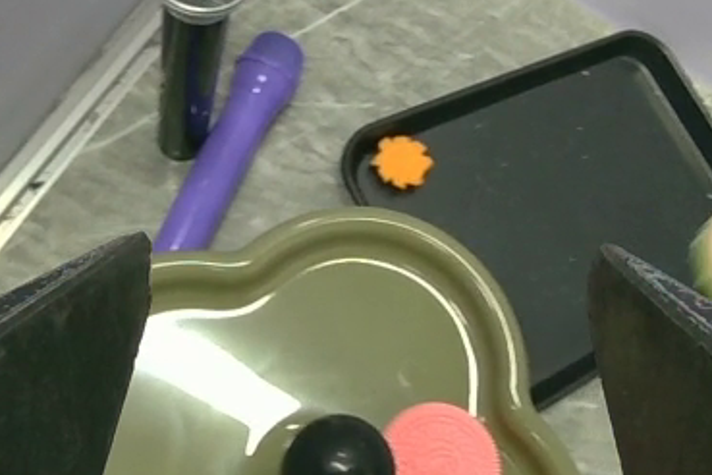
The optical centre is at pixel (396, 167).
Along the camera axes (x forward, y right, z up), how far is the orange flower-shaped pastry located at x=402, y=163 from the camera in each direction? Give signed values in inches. 22.7, 0.2, 0.1
